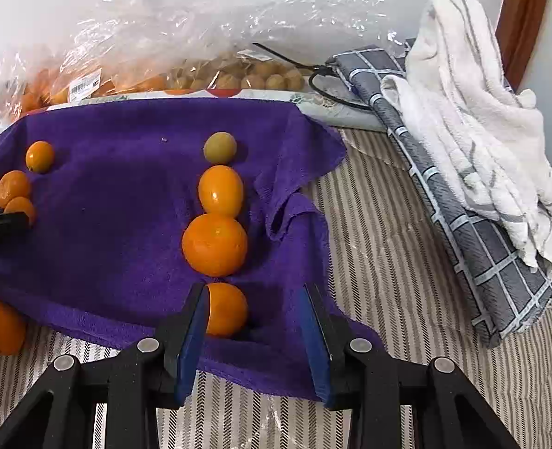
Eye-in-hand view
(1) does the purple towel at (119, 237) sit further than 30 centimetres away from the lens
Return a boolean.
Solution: False
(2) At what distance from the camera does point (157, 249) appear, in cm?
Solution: Approximately 18.1 centimetres.
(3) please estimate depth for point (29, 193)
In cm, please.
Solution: Approximately 19.0 centimetres.
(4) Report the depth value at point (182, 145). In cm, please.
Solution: Approximately 23.9 centimetres.
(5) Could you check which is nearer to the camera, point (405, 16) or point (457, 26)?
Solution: Point (457, 26).
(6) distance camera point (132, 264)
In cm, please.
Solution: Approximately 17.3 centimetres.
